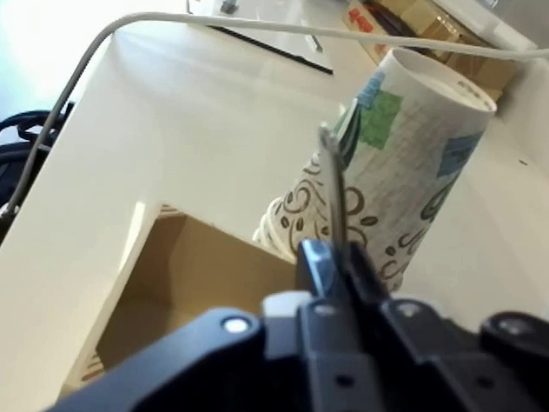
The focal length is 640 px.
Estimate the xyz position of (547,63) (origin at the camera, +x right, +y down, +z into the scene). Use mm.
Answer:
(371, -195, 917)

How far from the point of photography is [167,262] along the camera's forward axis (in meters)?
0.324

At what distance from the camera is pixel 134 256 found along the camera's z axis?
266mm

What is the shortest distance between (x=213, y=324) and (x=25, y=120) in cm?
134.0

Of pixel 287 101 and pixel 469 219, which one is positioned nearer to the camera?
pixel 469 219

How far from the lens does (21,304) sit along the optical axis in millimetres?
298

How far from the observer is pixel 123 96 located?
0.527 m

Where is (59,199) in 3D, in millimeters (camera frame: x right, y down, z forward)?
(-131, -4, 377)

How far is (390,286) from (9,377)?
0.198 m

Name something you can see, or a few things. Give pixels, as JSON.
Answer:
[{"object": "cake slicer", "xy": [336, 191]}]

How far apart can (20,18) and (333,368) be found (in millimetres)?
2715

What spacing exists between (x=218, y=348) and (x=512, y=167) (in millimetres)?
770

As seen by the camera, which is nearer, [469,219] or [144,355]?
[144,355]

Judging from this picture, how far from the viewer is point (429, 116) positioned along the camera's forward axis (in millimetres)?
301

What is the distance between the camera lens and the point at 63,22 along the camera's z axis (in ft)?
8.728

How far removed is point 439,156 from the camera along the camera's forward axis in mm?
309

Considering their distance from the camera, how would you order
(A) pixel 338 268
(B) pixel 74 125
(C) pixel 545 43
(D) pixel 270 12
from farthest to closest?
(C) pixel 545 43, (D) pixel 270 12, (B) pixel 74 125, (A) pixel 338 268

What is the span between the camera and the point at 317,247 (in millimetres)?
164
